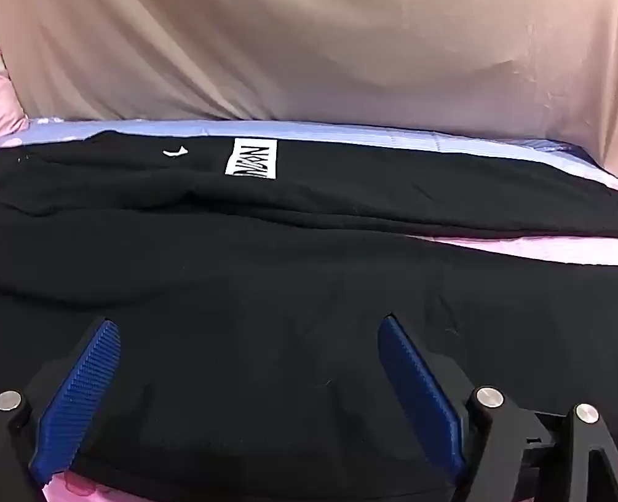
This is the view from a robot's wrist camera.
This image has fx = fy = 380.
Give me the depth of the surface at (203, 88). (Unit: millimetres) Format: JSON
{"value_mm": 491}
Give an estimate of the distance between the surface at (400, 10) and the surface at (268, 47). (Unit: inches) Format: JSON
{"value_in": 6.9}
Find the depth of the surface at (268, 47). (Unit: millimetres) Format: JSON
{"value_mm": 431}
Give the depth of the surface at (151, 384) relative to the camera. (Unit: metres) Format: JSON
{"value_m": 0.173}
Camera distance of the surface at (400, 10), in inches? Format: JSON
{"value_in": 14.9}
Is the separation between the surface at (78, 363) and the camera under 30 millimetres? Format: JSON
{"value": false}
